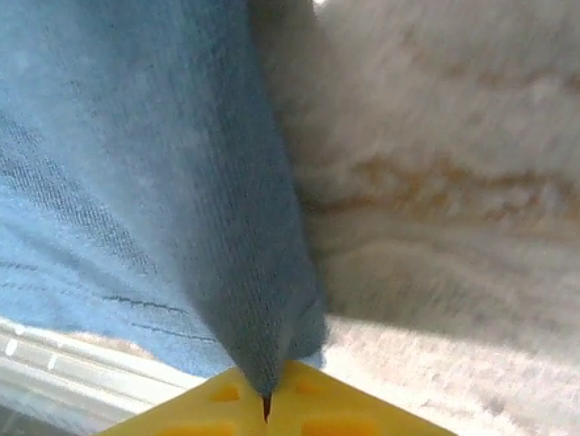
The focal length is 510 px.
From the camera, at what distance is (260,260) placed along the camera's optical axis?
7.7 centimetres

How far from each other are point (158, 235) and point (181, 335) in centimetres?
4.9

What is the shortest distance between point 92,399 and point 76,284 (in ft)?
0.41

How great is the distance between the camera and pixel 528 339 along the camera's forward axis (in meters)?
0.09

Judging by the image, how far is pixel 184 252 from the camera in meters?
0.08

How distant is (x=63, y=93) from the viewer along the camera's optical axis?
2.86 inches

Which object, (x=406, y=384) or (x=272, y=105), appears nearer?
(x=272, y=105)

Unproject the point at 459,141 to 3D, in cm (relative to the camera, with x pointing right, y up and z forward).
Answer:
(2.0, 0.9, 6.3)

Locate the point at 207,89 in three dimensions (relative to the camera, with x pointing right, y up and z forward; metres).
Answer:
(-0.010, 0.016, 0.062)

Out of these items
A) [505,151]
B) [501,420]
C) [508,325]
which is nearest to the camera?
[505,151]

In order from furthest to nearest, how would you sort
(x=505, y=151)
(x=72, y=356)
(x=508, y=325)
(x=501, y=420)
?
1. (x=72, y=356)
2. (x=501, y=420)
3. (x=508, y=325)
4. (x=505, y=151)

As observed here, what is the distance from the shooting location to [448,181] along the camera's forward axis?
0.223 ft

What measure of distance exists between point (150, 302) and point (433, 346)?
62mm

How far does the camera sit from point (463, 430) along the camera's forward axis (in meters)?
0.12

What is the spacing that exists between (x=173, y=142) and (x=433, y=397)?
0.08m

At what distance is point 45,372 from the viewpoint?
0.718 ft

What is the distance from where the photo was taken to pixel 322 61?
60 mm

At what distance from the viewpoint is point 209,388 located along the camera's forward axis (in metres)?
0.08

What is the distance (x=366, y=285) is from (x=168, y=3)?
2.25 inches

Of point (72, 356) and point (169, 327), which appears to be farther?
point (72, 356)

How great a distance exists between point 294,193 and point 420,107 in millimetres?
24

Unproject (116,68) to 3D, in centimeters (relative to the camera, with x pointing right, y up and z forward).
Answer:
(-2.3, 2.0, 6.5)

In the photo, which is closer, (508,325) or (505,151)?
(505,151)
